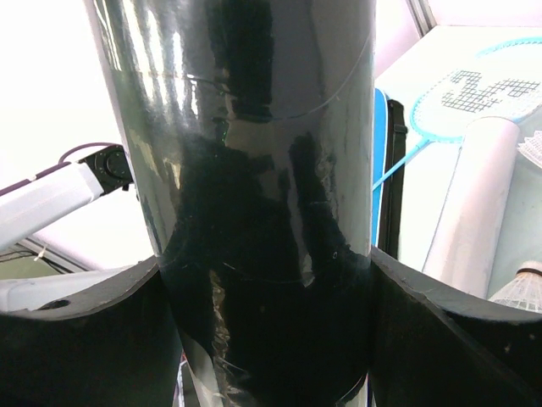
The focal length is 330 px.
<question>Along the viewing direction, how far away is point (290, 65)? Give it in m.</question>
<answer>~0.061 m</answer>
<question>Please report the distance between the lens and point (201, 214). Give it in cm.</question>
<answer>~7.2 cm</answer>
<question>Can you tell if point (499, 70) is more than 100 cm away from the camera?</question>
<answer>No</answer>
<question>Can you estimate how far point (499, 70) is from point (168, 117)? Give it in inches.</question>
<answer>~25.5 in</answer>
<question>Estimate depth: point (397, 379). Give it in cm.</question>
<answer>~9.1 cm</answer>
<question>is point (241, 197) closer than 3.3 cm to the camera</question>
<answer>No</answer>
